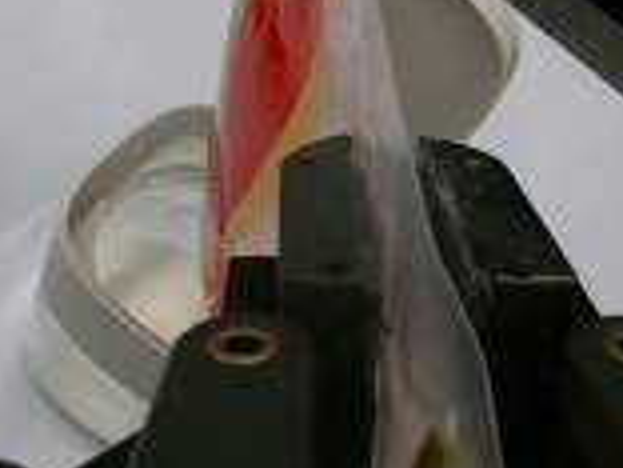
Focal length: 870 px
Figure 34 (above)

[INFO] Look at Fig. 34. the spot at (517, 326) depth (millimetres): 81
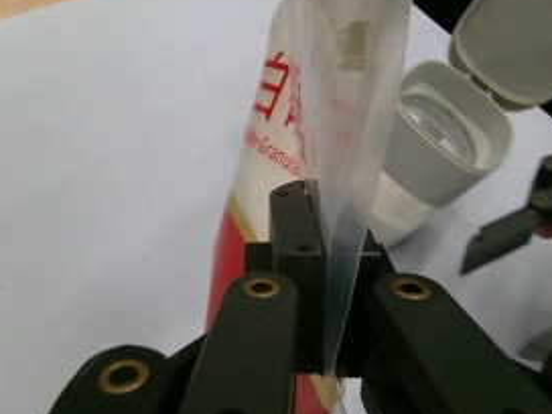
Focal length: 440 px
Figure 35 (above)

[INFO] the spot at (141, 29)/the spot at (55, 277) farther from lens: spot at (141, 29)
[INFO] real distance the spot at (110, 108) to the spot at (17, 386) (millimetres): 178
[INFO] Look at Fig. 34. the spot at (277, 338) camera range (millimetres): 76
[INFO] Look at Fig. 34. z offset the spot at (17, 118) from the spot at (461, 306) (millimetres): 266
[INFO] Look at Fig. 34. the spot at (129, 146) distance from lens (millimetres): 250
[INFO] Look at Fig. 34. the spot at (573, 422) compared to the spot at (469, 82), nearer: spot at (573, 422)
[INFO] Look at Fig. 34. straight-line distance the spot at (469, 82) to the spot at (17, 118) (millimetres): 202
